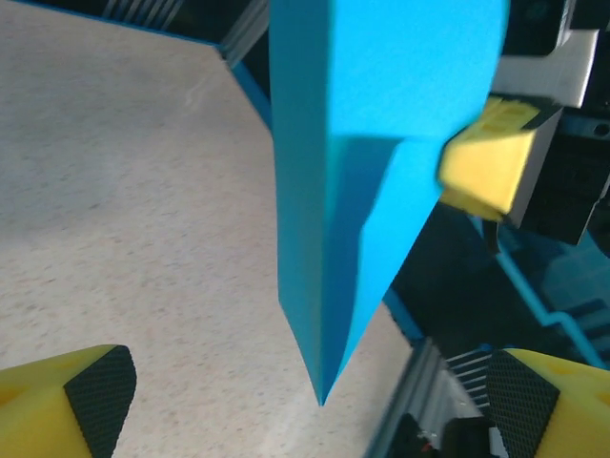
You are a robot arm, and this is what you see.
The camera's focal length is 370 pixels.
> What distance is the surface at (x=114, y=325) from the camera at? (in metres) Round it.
0.34 metres
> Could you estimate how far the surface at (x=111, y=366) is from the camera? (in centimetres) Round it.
8 centimetres
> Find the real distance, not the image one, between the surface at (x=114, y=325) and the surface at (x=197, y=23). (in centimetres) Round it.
59 centimetres
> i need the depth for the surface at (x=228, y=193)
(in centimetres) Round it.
54 centimetres
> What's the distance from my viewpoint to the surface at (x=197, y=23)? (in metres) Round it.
0.69 metres
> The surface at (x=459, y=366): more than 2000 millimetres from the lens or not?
no
